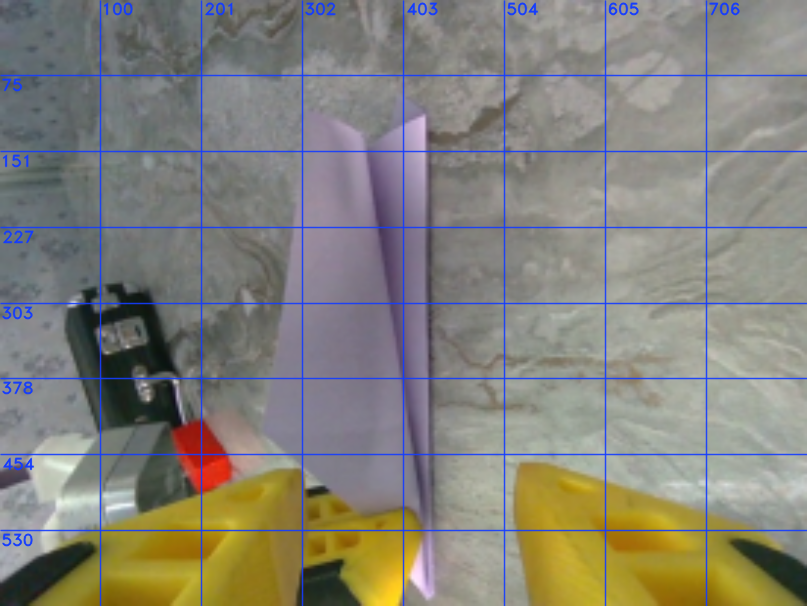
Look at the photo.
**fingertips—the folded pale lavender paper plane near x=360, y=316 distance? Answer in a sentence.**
The gap between the jaw tips and the folded pale lavender paper plane near x=360, y=316 is about 9.1 cm.

